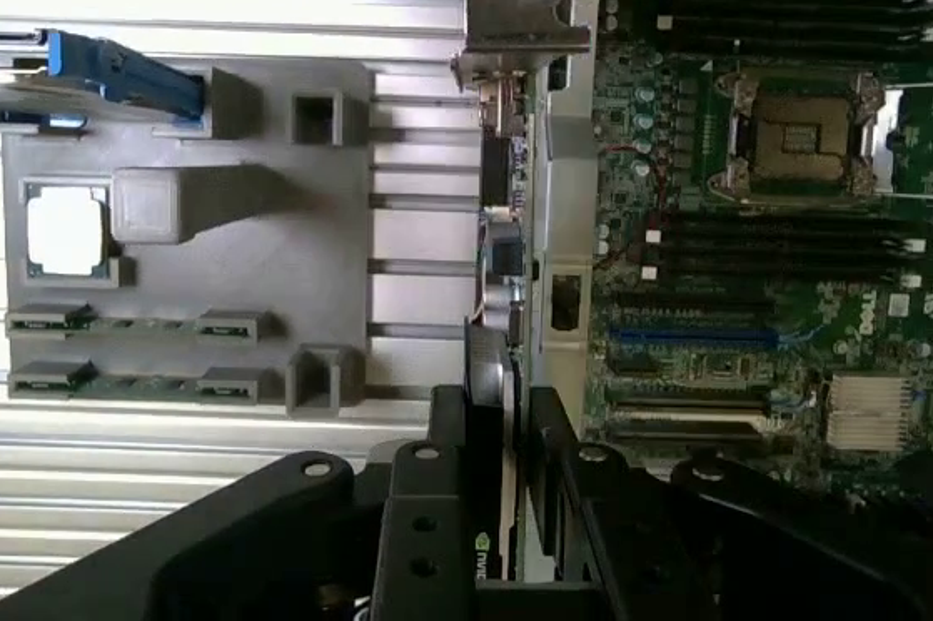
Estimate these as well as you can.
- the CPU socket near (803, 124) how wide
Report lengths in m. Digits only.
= 0.080
